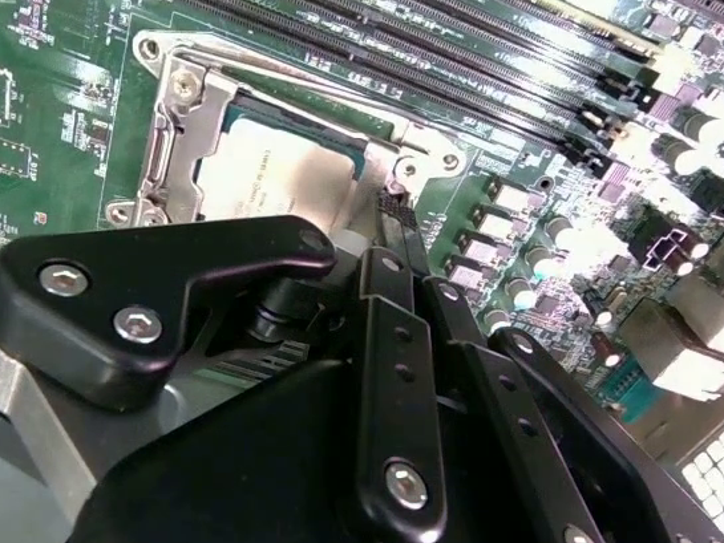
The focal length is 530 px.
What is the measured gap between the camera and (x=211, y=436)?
66 millimetres

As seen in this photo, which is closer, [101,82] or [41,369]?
[41,369]

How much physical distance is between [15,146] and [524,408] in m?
0.16

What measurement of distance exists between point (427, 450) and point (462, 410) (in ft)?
0.08

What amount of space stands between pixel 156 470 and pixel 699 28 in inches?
6.69

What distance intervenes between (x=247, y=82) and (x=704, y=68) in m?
0.13

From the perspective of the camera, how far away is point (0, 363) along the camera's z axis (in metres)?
0.07

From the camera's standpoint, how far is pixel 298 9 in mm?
138

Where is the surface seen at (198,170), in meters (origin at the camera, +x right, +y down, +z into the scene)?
(-0.050, -0.031, 0.157)

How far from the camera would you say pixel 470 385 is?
0.311 feet

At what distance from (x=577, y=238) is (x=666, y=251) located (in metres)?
0.03

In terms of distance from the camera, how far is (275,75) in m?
0.15

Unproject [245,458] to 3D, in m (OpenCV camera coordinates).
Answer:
(-0.015, 0.023, 0.065)

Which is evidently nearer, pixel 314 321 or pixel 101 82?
pixel 314 321

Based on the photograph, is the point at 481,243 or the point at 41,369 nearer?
the point at 41,369

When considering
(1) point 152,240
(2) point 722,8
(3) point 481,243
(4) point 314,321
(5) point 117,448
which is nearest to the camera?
(5) point 117,448

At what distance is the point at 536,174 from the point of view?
0.17 m

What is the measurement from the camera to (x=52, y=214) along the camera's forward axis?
0.17m

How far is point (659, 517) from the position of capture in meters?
0.09

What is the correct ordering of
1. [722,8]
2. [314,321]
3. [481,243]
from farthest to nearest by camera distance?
[481,243], [722,8], [314,321]

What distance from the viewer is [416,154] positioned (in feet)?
0.52

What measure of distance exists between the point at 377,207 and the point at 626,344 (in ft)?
0.37

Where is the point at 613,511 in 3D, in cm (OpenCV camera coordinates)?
(4.4, 4.2, 9.4)
